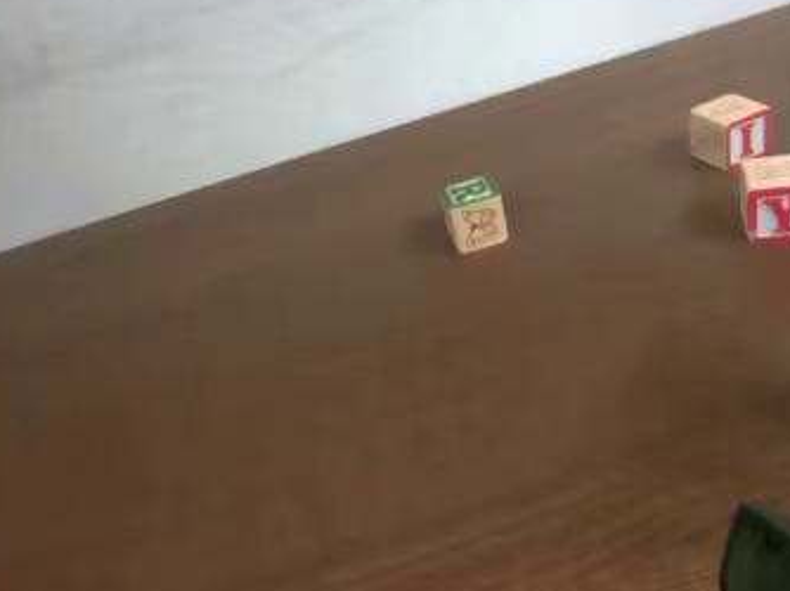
fingertips to the plain-looking pale block near (732, 126) along approach axis - 34.3 cm
side shift to align with the plain-looking pale block near (732, 126) - Right by 20.8 cm
